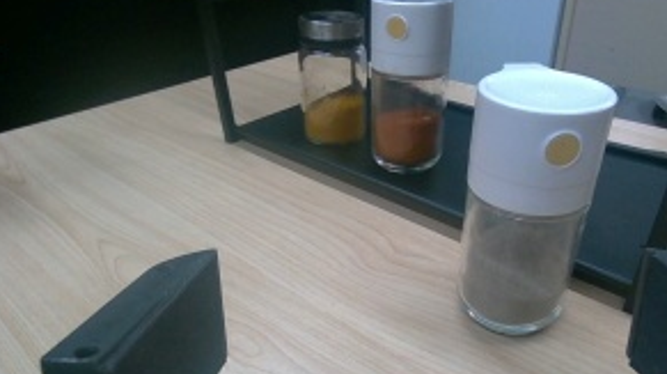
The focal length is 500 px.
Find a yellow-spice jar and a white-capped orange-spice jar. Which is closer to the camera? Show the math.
Yellow-spice jar: at (331, 76), depth ≈ 44.5 cm
White-capped orange-spice jar: at (409, 79), depth ≈ 37.8 cm
Compare the depths: 37.8 < 44.5
Closer: white-capped orange-spice jar
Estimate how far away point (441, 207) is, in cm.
37.4
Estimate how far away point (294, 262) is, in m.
0.337
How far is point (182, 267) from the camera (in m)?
0.086
